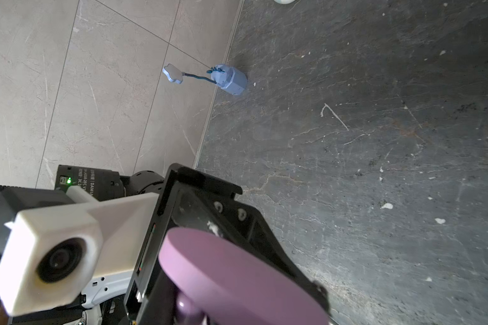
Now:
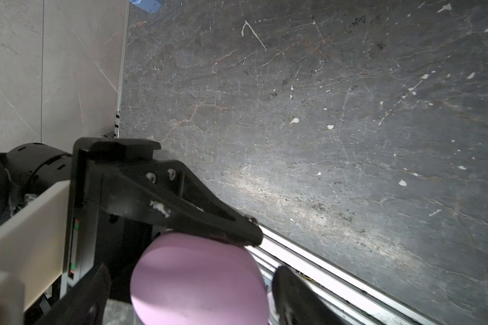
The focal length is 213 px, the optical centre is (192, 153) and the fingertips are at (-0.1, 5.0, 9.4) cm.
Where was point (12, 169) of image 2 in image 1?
[128, 188]
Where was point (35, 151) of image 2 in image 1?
[146, 176]
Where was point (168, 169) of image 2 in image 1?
[238, 208]
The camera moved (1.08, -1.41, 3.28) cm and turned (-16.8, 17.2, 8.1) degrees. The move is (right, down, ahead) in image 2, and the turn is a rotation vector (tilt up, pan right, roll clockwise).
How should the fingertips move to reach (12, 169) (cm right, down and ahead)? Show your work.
Match in image 1: (128, 188)
Lens distortion: small
Without the rotation = (128, 188) rotated by (16.8, -17.2, -8.1) degrees = (52, 140)
Disparity in x = 52 − 12 = 40 px
Pixels from centre = 52 − 192 = -140 px
Depth = (focal length × move right − pixels from centre × move ahead) / disparity = (213 × 1.08 − (-140) × 3.28) / 40 = (230.04 − (-459.2)) / 40 = 689.24 / 40 = 17.2 cm
Right of the camera = (x − centre x) × depth / focal length = (12 − 192) × 17.2 / 213 = -14.5 cm
Down from the camera = (y − centre y) × depth / focal length = (169 − 153) × 17.2 / 213 = 1.3 cm
Offset = (right, down, depth) − fingertips = (-14.5, 1.3, 17.2) − (-0.1, 5.0, 9.4) = (-14.4, -3.7, 7.8) cm
Between the fingers? no
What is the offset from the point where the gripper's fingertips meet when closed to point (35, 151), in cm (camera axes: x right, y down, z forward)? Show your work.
Match in image 1: (146, 176)
Lens distortion: small
Without the rotation = (146, 176) rotated by (16.8, -17.2, -8.1) degrees = (71, 124)
Disparity in x = 71 − 35 = 36 px
Pixels from centre = 71 − 192 = -121 px
Depth = (focal length × move right − pixels from centre × move ahead) / disparity = (213 × 1.08 − (-121) × 3.28) / 36 = (230.04 − (-396.88)) / 36 = 626.92 / 36 = 17.4 cm
Right of the camera = (x − centre x) × depth / focal length = (35 − 192) × 17.4 / 213 = -12.8 cm
Down from the camera = (y − centre y) × depth / focal length = (151 − 153) × 17.4 / 213 = -0.2 cm
Offset = (right, down, depth) − fingertips = (-12.8, -0.2, 17.4) − (-0.1, 5.0, 9.4) = (-12.7, -5.2, 8.0) cm
Between the fingers? no
